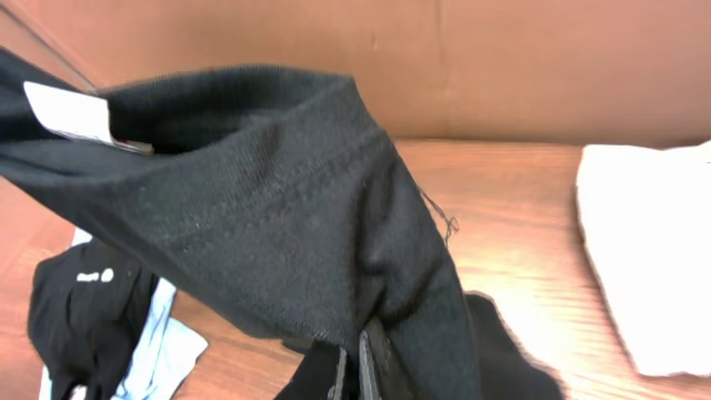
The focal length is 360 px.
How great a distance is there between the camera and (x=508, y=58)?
0.517 m

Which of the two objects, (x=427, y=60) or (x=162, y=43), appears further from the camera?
(x=162, y=43)

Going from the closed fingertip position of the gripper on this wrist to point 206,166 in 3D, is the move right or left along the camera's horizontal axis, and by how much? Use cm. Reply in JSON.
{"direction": "left", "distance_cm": 4.2}

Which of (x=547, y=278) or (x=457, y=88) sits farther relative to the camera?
(x=457, y=88)

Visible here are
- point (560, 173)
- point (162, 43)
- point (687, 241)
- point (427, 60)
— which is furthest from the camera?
point (162, 43)

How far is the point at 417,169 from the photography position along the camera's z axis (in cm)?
69.2

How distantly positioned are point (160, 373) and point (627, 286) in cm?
68.6

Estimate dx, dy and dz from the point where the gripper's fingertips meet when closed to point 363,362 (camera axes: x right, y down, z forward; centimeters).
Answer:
(0.2, -0.5, -2.9)

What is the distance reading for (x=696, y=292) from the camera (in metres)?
0.397

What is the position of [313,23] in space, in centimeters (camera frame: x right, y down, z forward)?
(-5.8, -26.3, 54.1)

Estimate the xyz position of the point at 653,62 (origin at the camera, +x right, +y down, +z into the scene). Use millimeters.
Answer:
(399, -180, 473)

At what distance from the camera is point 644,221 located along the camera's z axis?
0.441m

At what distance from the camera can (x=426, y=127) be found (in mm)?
693

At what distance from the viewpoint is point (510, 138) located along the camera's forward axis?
0.666m

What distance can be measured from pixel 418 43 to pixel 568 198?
344 mm

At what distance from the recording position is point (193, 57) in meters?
0.680

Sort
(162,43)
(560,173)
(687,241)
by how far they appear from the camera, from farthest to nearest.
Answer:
(162,43) → (560,173) → (687,241)

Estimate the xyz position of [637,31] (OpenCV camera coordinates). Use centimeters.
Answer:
(35.3, -20.7, 44.3)

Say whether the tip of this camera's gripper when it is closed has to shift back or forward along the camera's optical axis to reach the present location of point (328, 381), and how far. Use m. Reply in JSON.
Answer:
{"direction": "back", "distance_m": 0.035}

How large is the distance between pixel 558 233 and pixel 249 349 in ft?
1.695

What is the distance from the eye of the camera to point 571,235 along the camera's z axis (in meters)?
0.545

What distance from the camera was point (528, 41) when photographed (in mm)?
487

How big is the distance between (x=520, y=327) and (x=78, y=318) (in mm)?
771

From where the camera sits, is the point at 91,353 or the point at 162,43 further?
the point at 162,43

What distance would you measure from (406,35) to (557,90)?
0.247 metres

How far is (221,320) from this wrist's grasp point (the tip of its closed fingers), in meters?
0.591

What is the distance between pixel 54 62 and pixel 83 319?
1.970 feet
